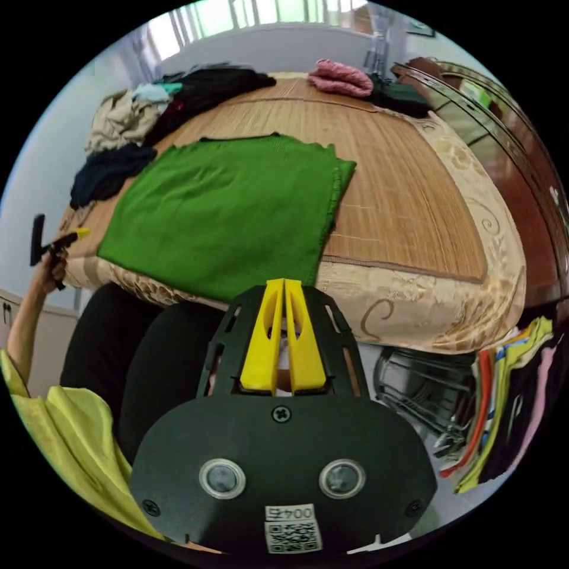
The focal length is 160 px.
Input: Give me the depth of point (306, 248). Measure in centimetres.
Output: 19.5
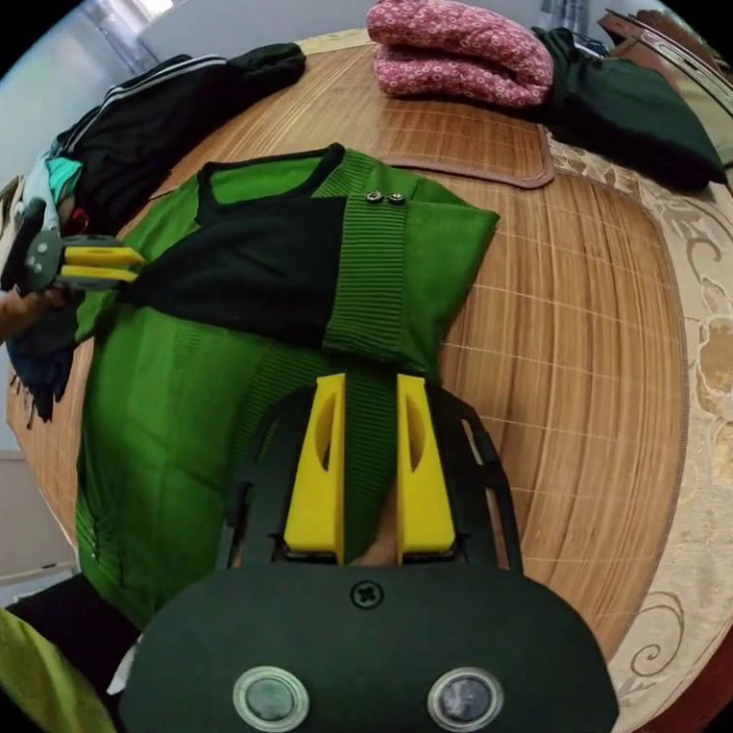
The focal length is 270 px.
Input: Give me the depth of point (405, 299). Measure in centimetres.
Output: 20.2
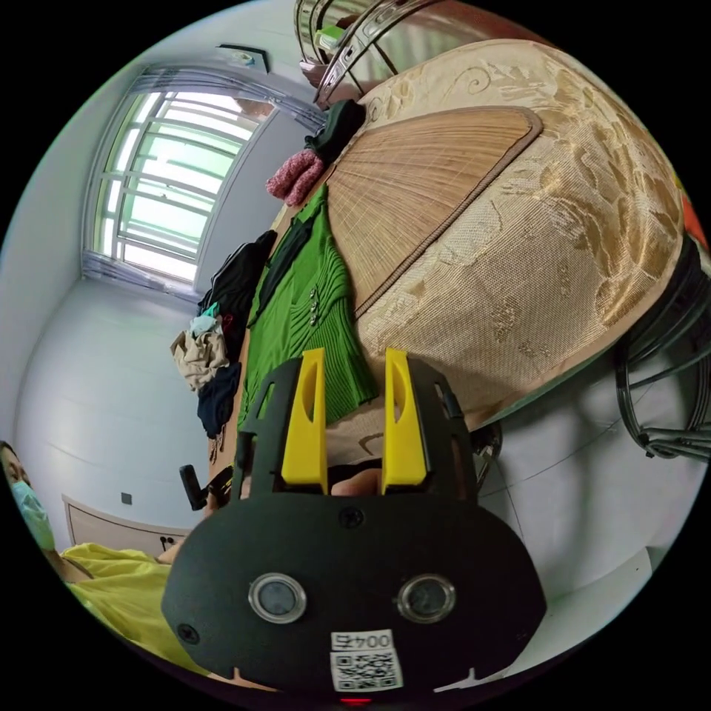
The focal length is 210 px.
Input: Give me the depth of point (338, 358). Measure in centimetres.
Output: 19.2
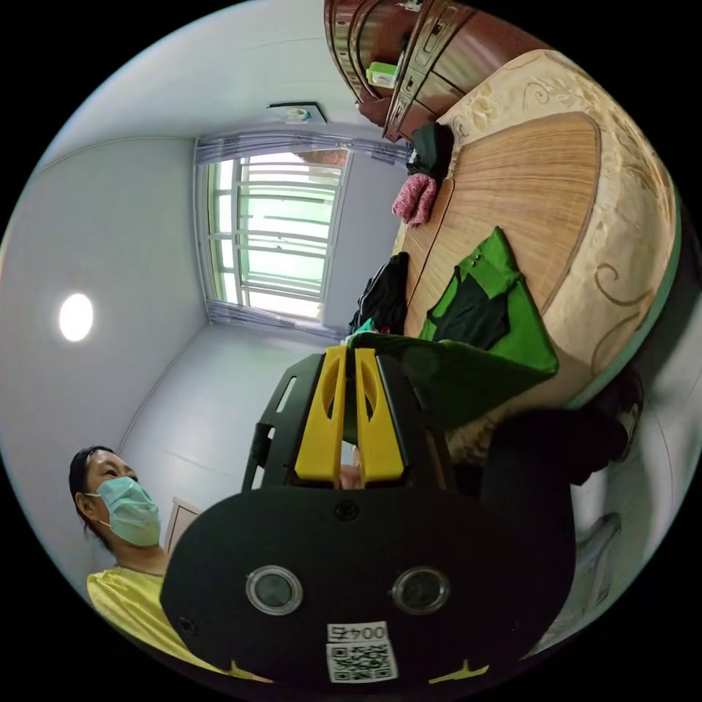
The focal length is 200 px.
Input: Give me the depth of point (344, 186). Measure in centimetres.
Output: 172.1
